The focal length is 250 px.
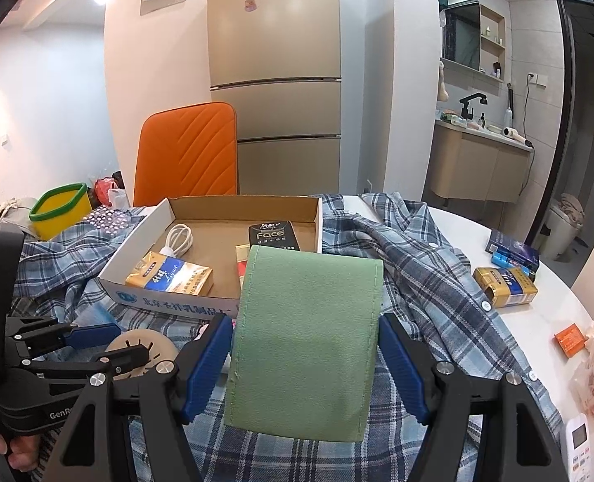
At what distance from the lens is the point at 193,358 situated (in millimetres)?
78

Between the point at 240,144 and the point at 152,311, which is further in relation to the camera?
the point at 240,144

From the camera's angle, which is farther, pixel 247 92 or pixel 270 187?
pixel 270 187

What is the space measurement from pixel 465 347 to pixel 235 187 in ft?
1.828

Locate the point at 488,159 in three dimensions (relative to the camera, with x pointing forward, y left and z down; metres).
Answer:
(1.065, -1.067, -0.469)

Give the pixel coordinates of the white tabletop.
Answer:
[553,302]

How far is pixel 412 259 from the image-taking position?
0.239 meters

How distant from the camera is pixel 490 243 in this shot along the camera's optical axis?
0.300m

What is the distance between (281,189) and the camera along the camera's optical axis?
43.49 inches

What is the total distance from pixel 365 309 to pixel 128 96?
6.076 feet

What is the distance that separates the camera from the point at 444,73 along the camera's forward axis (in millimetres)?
1169

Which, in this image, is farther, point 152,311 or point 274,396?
point 152,311

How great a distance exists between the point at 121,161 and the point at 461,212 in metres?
2.637

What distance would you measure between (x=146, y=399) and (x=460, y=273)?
0.291 m

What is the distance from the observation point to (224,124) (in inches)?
21.66

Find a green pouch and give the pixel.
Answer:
[305,343]

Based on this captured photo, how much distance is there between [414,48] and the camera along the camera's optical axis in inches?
31.36

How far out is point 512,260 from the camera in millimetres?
269

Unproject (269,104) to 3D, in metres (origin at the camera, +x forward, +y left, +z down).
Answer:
(0.896, 0.110, -0.538)
